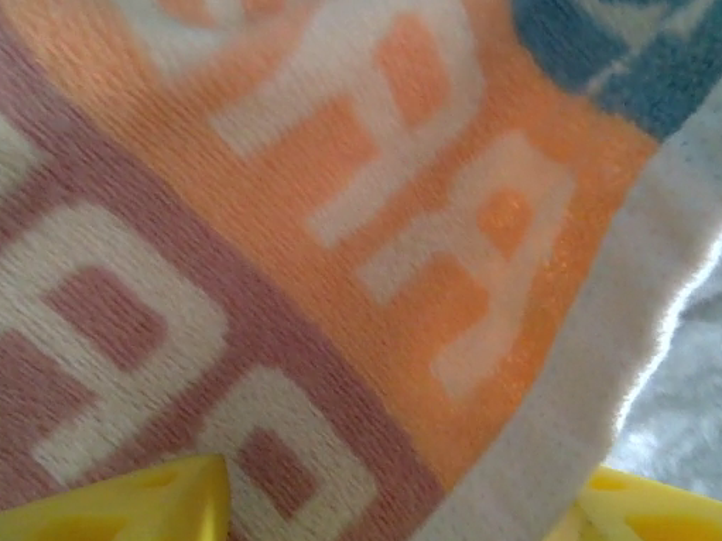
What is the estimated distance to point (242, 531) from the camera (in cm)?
9.6

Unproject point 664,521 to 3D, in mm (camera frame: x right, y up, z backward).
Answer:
(39, -32, -69)

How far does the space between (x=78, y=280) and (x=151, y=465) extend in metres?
0.033

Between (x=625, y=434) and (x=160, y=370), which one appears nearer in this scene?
(x=160, y=370)

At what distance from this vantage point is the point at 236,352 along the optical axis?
0.314 ft

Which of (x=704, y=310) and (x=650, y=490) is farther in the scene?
(x=704, y=310)

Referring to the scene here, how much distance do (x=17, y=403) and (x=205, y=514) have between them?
36 mm

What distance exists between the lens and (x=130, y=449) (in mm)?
93

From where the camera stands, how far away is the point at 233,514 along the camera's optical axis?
96mm

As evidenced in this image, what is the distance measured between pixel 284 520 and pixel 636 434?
3.51 inches

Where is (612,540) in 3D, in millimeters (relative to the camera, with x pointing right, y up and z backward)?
(29, -31, -62)

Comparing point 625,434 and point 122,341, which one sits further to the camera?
point 625,434

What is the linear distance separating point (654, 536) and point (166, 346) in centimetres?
7.7

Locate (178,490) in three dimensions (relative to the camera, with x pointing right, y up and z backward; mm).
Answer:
(-25, -30, -76)

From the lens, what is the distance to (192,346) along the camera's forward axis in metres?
0.094

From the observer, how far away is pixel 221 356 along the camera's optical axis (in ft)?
0.313

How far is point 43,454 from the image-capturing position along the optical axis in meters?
0.090

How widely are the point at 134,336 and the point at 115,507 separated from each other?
0.095ft

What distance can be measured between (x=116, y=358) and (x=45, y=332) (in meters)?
0.011

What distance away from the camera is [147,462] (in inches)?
3.68

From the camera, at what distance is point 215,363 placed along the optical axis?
0.312 ft
